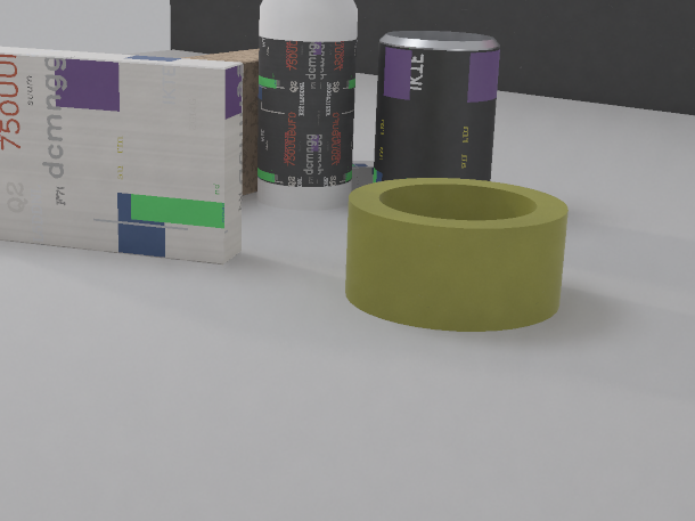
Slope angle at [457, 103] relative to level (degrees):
90 degrees
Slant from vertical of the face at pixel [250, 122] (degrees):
0 degrees
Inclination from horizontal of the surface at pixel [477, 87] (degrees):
90 degrees
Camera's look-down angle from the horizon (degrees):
16 degrees
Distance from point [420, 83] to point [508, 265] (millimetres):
202 mm
